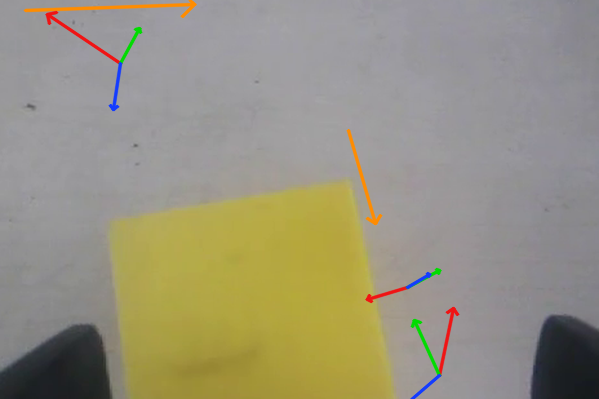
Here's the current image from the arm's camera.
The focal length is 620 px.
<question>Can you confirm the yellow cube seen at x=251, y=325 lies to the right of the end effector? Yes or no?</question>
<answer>no</answer>
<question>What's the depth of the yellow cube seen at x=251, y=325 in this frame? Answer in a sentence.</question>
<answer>From the lens, the yellow cube seen at x=251, y=325 is about 152 millimeters away.</answer>
